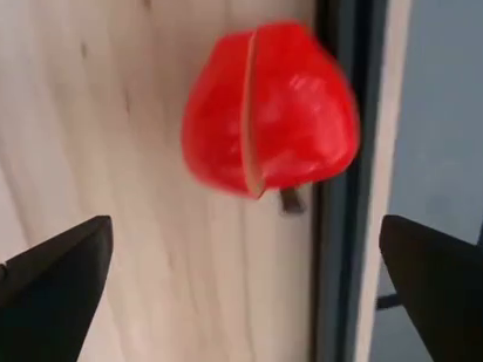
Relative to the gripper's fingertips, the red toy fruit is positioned 0.005m to the right, 0.031m up and 0.017m forward.
